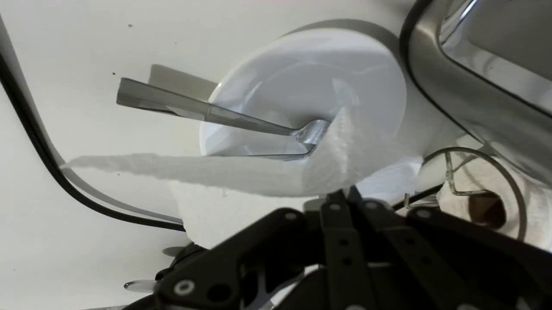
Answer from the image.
### camera to the surface at x=448, y=296 distance pls
7.3 cm

### Farther one, the surface at x=48, y=83 or the surface at x=360, y=93?
The surface at x=360, y=93

### Need depth of the surface at x=533, y=179 from the camera.
29.1 cm

